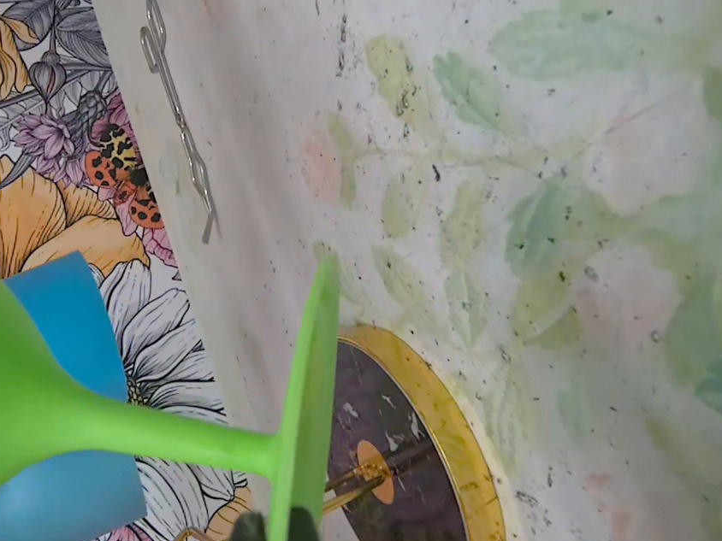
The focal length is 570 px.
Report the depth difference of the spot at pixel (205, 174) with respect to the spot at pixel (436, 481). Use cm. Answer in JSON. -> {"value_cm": 22.9}
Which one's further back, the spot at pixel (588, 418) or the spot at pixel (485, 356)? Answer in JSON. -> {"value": "spot at pixel (485, 356)"}
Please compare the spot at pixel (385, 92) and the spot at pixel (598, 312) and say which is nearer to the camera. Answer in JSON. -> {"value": "spot at pixel (598, 312)"}
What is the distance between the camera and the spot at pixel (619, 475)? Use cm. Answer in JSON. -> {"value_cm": 23.6}
